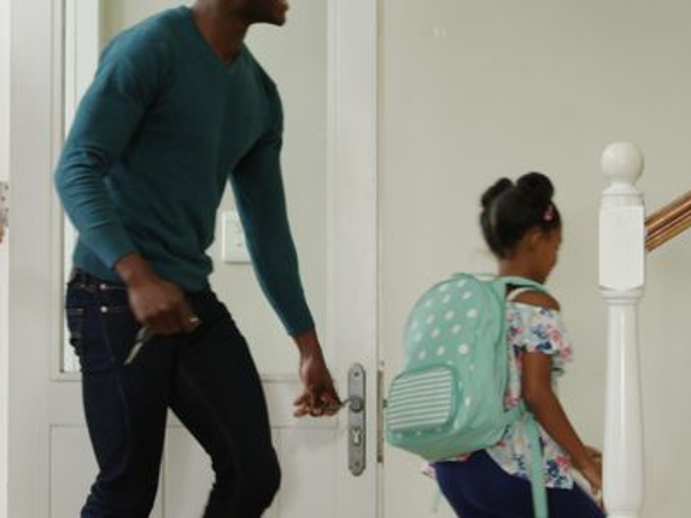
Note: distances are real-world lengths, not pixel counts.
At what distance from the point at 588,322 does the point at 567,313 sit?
0.19 feet

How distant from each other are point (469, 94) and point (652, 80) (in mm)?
475

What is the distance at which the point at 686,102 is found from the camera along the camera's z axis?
4.46 meters

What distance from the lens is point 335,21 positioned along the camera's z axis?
3644 mm

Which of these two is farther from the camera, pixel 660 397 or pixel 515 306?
pixel 660 397

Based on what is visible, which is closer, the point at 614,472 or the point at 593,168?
the point at 614,472

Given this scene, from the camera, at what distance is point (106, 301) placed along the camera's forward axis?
3.50 m

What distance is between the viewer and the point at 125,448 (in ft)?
11.4

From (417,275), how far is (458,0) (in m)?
0.73

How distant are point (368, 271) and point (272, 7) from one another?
1.93 feet

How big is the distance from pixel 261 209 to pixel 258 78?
0.91ft

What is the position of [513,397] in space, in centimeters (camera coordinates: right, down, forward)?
(33, 28, 344)

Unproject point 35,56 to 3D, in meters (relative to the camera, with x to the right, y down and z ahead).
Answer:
(-0.67, -0.44, 3.72)

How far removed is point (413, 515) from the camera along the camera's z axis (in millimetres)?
4515

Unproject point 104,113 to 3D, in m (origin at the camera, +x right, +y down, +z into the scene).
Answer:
(-0.47, -0.29, 3.40)

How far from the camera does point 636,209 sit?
320 cm

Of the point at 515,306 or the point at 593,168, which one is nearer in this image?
the point at 515,306

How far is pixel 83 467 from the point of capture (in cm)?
369

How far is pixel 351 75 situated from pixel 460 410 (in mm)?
759

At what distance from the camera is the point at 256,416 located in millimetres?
3541

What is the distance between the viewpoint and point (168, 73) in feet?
11.4
